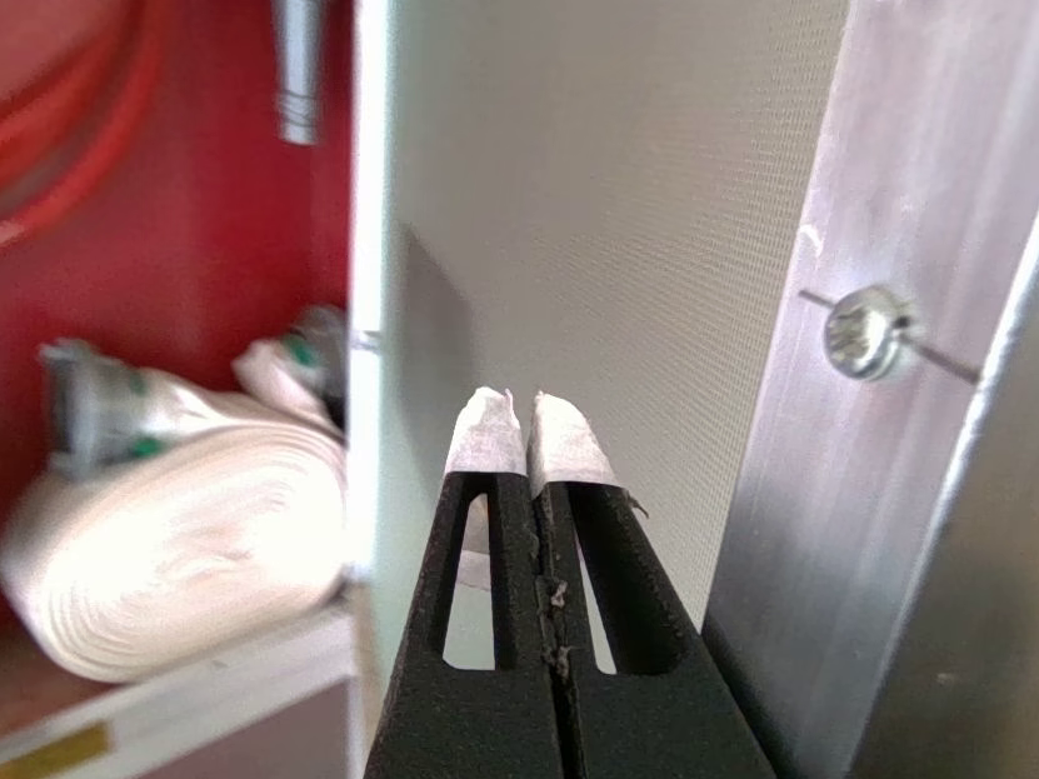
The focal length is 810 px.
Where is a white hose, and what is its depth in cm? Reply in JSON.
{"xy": [164, 554], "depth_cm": 66.4}
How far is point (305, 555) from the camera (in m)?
0.744
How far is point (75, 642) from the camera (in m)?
0.632
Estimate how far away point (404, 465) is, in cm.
70.0
